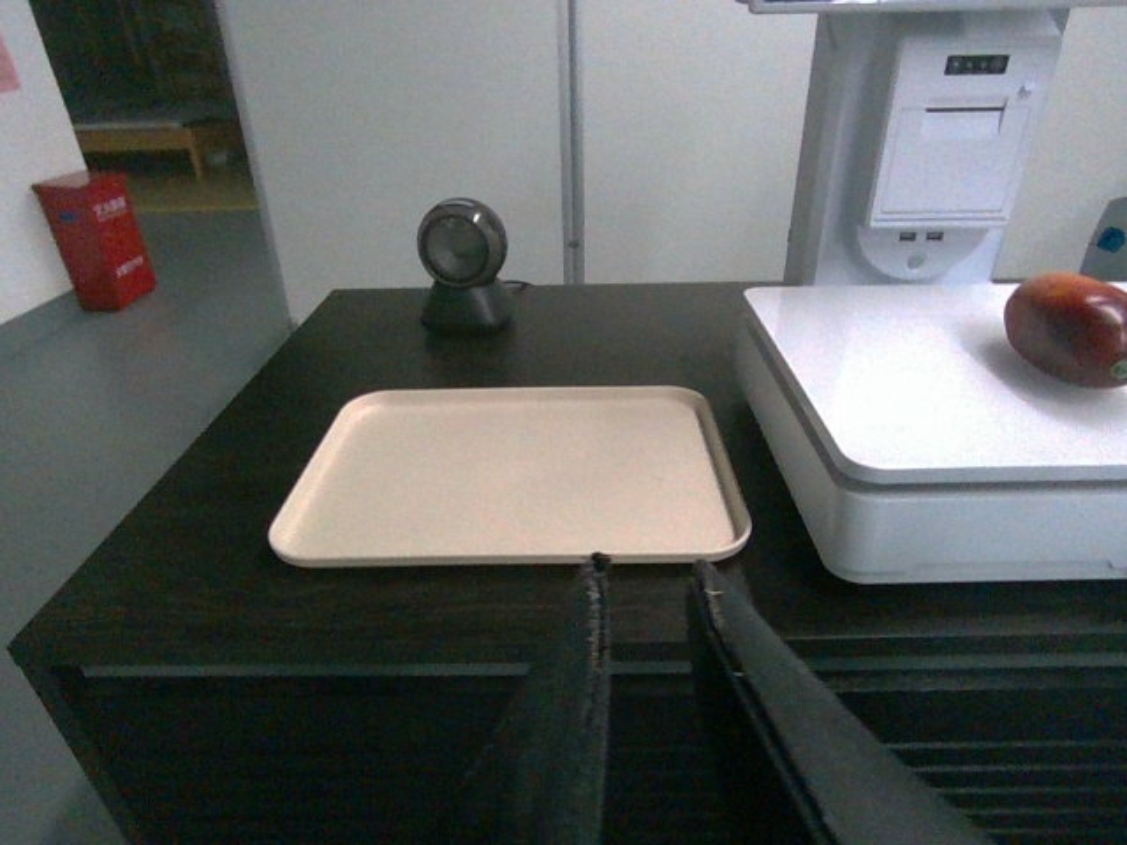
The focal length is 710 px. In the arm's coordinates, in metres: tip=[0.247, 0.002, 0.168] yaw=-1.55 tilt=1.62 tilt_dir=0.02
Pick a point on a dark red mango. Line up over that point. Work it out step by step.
Dark red mango: pixel (1071, 330)
Spot straight below the gripper: below the image
Offset right in the image ≈ 0.271 m
Offset up in the image ≈ 0.302 m
Image right, in the arm's axes = (cos(yaw), sin(yaw)) = (cos(-1.55), sin(-1.55)) = (0.021, -1.000)
Image up, in the arm's axes = (-sin(yaw), cos(yaw)) = (1.000, 0.021)
Move = offset right · image right + offset up · image up = 0.271 · (0.021, -1.000) + 0.302 · (1.000, 0.021) = (0.308, -0.265) m
New position = tip + move = (0.247, 0.002) + (0.308, -0.265) = (0.555, -0.263) m
Distance to move = √(0.308² + (-0.265)²) = 0.406 m
Lined up before the move (within 0.02 m)? 0.406 ≥ 0.02, so no
